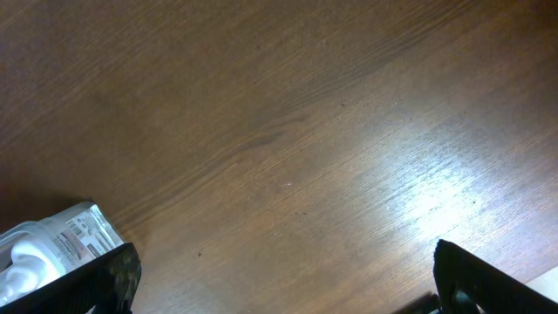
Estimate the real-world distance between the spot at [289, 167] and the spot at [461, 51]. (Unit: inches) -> Measured point to point, the spot at [289, 167] and the spot at [461, 51] are 9.8 in apart.
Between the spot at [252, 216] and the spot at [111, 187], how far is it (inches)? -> Measured point to point, the spot at [111, 187] and the spot at [252, 216] are 7.2 in apart.
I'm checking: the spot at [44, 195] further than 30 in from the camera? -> No
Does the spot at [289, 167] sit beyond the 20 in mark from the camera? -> No
